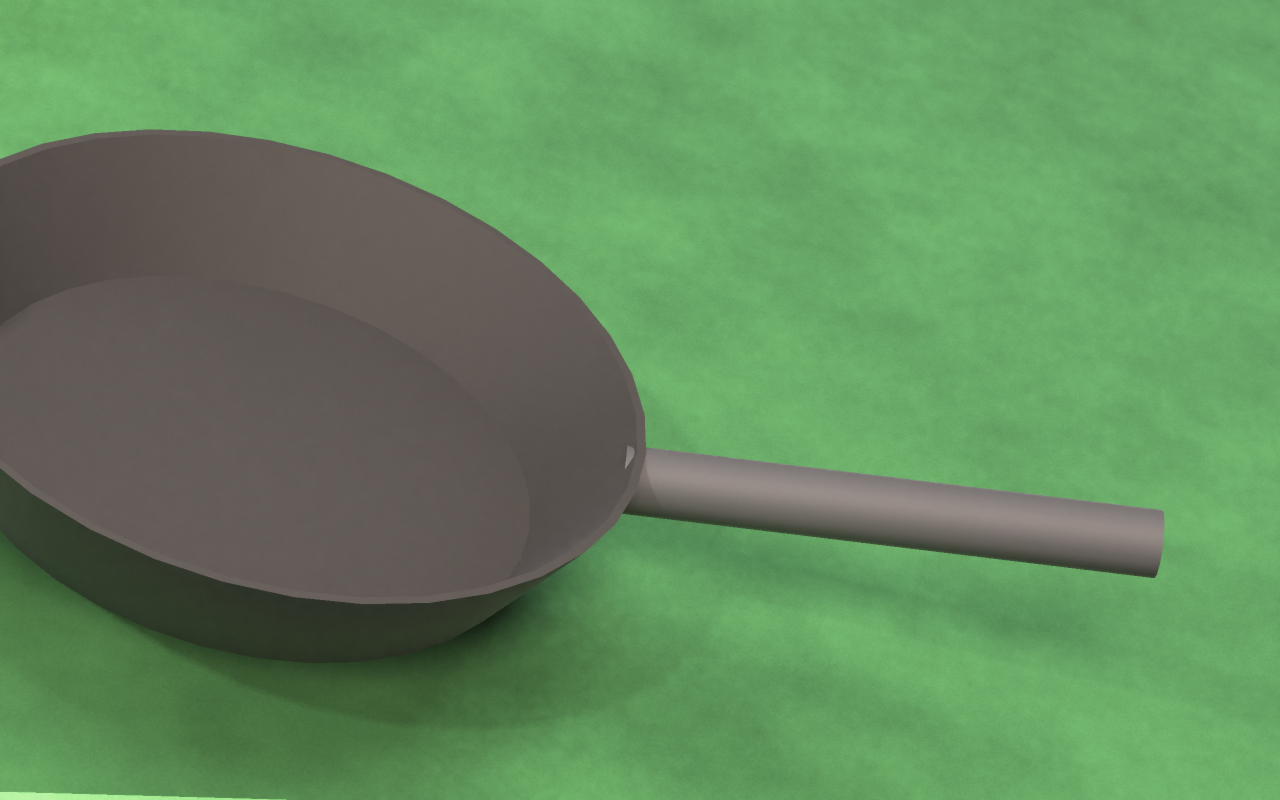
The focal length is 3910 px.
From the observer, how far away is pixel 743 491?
123.6 cm

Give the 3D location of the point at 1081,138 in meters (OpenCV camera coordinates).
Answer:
(0.179, -0.106, 1.584)

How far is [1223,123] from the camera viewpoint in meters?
1.630

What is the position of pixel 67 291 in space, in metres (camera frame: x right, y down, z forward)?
(-0.189, -0.036, 1.289)

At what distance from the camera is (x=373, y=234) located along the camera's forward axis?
1.324m

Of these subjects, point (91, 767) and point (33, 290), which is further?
point (33, 290)

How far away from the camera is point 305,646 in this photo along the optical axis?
1.168m

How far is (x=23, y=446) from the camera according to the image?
1217mm

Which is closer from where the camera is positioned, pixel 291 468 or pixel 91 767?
pixel 91 767

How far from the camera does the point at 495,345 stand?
130.9cm

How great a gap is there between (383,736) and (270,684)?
0.037 meters

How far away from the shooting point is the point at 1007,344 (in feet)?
4.731

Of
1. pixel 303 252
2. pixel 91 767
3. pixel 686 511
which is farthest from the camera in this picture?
pixel 303 252

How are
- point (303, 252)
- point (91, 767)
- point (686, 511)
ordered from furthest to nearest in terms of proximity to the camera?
point (303, 252) → point (686, 511) → point (91, 767)

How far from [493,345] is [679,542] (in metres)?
0.093

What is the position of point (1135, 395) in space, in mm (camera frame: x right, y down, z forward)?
(183, -2, 1440)

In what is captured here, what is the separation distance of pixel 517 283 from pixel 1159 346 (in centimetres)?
28.8

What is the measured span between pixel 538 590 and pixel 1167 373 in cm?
32.3

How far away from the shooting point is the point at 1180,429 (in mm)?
1430

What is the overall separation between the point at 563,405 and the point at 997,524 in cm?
15.1

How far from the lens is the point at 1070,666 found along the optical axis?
4.244 feet

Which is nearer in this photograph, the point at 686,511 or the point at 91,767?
the point at 91,767

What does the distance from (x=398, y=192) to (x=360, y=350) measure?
5.6 cm
